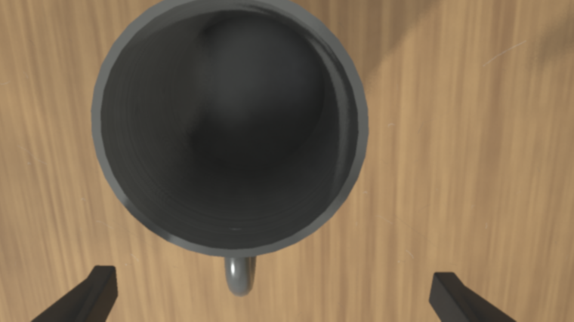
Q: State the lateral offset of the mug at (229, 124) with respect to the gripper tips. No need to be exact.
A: left 2 cm
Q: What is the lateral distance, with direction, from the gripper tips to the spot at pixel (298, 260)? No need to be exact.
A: right 2 cm
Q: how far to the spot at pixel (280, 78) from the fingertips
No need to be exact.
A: 10 cm
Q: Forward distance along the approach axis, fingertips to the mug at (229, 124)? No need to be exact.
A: 9 cm
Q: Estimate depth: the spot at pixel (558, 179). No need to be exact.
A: 21 cm
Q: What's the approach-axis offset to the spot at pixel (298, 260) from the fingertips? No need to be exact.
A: 8 cm
